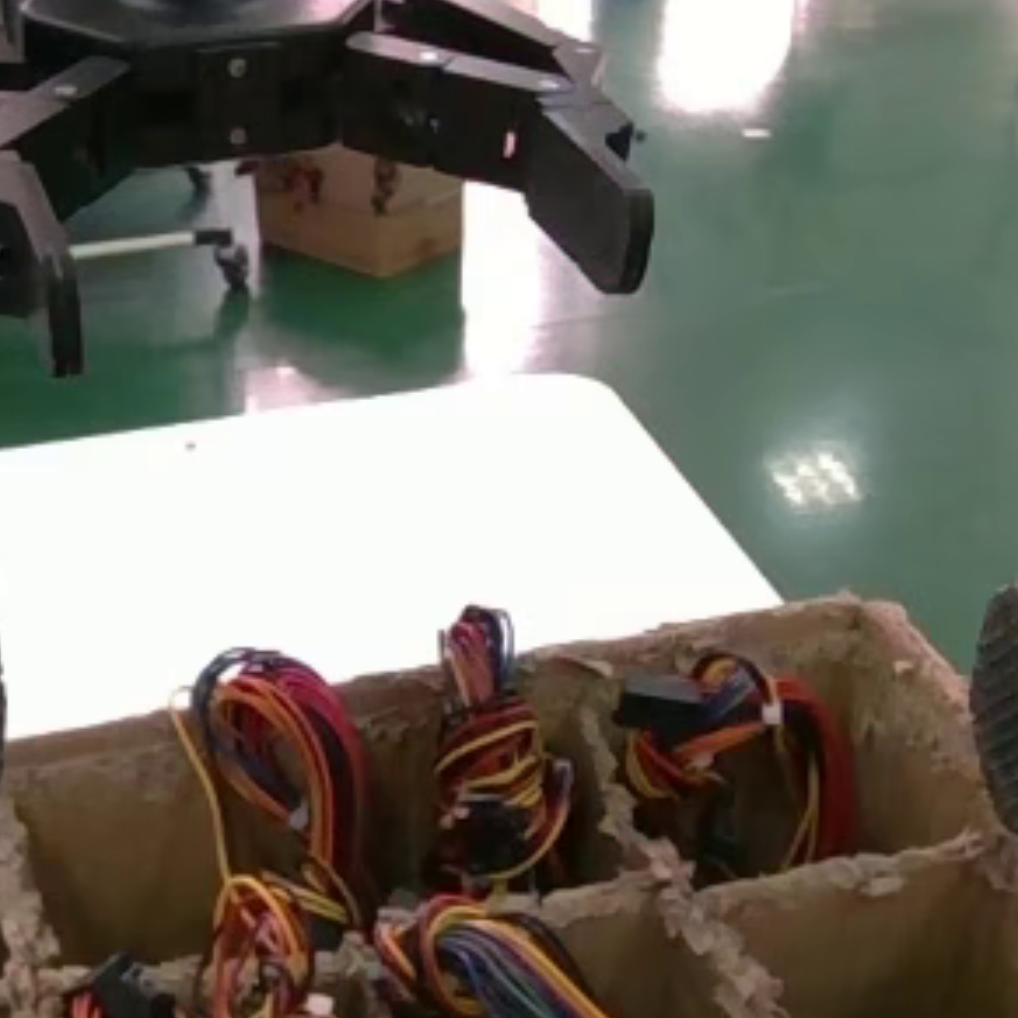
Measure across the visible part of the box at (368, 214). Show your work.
Physical size ≈ 48.0 cm
Opposite edges: (256, 186), (460, 237)
Size in the image = √((460 − 256)² + (237 − 186)²) = 210 px
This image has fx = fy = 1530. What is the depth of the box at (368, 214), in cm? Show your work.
Depth = focal length × physical size ÷ size in the image = 1530 × 48.0 ÷ 210 = 349.7 cm
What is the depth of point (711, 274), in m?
3.298
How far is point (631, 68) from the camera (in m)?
4.505
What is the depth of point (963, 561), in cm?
237.3
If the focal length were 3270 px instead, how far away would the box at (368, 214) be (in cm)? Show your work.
Depth = focal length × physical size ÷ size in the image = 3270 × 48.0 ÷ 210 = 747.4 cm
